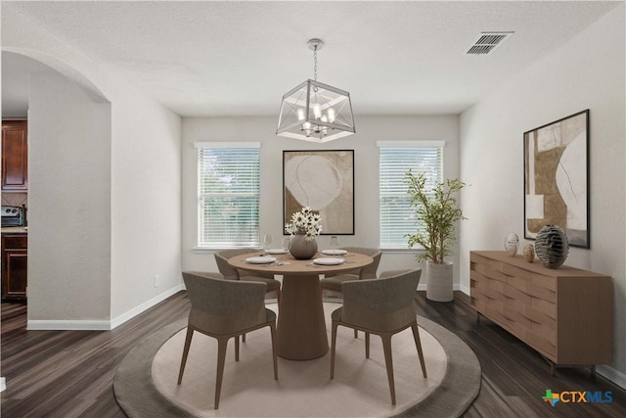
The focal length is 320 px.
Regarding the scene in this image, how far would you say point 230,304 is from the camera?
84.2 inches

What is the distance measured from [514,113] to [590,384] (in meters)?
2.69

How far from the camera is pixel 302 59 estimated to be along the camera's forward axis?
10.3 ft

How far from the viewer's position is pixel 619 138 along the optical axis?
235 cm

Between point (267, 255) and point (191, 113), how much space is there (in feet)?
10.2

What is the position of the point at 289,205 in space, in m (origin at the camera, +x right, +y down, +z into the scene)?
(-0.38, -0.06, 5.09)

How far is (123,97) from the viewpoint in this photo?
367 cm

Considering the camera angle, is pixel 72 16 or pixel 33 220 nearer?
pixel 72 16

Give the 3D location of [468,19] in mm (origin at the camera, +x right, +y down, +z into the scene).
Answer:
(1201, -1470, 2508)

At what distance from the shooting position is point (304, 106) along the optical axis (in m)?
2.57

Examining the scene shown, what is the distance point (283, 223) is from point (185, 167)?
1.81 m

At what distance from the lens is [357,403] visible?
208cm

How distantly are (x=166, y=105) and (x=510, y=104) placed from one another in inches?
174

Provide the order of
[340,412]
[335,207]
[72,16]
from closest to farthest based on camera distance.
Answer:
[340,412] → [72,16] → [335,207]

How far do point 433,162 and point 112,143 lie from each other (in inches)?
172

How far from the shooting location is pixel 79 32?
271 centimetres

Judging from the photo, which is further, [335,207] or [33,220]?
[335,207]

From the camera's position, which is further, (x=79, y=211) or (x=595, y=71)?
(x=79, y=211)

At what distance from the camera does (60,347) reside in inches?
119

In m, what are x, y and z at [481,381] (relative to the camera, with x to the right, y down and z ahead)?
(1.23, 1.25, 2.36)

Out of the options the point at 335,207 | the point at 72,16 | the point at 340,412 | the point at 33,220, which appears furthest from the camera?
the point at 335,207

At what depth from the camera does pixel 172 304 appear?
14.2ft

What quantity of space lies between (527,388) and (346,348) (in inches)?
53.4
